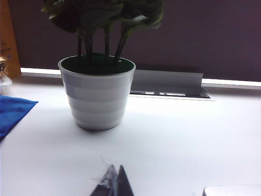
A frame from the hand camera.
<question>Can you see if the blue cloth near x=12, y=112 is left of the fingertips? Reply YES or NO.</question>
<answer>YES</answer>
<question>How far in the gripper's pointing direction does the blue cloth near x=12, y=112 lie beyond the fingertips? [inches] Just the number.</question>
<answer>11.7</answer>
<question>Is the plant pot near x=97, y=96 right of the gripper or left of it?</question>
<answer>left</answer>
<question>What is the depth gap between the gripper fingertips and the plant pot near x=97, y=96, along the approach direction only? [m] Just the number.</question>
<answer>0.242</answer>
